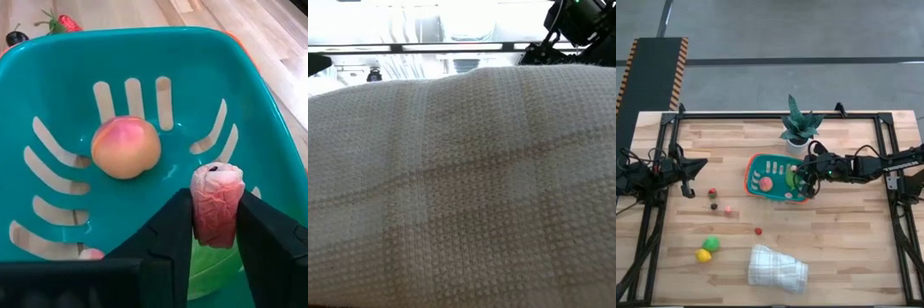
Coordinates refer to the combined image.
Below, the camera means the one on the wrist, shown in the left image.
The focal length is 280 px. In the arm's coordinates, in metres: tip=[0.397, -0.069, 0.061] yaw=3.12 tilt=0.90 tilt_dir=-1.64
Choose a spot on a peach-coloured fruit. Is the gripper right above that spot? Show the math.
Peach-coloured fruit: at (124, 148)
Where the gripper would land: (214, 201)
Error right in the picture ≈ -0.051 m
Error up in the picture ≈ 0.066 m
Picture right, in the arm's axes = (cos(yaw), sin(yaw)) = (cos(3.12), sin(3.12)) = (-1.000, 0.022)
Picture up, in the arm's axes = (-sin(yaw), cos(yaw)) = (-0.022, -1.000)
Move = error right × picture right + error up × picture up = -0.051 × (-1.000, 0.022) + 0.066 × (-0.022, -1.000) = (0.050, -0.067) m
Target = tip + move = (0.397, -0.069) + (0.050, -0.067) = (0.447, -0.136) m
Distance to move = √(0.050² + (-0.067)²) = 0.084 m
Lined up (within 0.02 m)? 0.084 ≥ 0.02, so no
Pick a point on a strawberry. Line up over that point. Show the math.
Strawberry: at (68, 21)
Where the gripper would land: (214, 201)
Error right in the picture ≈ -0.142 m
Error up in the picture ≈ 0.253 m
Picture right, in the arm's axes = (cos(yaw), sin(yaw)) = (cos(3.12), sin(3.12)) = (-1.000, 0.022)
Picture up, in the arm's axes = (-sin(yaw), cos(yaw)) = (-0.022, -1.000)
Move = error right × picture right + error up × picture up = -0.142 × (-1.000, 0.022) + 0.253 × (-0.022, -1.000) = (0.136, -0.256) m
Target = tip + move = (0.397, -0.069) + (0.136, -0.256) = (0.533, -0.325) m
Distance to move = √(0.136² + (-0.256)²) = 0.290 m
Lined up to begin with (within 0.02 m)? 0.290 ≥ 0.02, so no
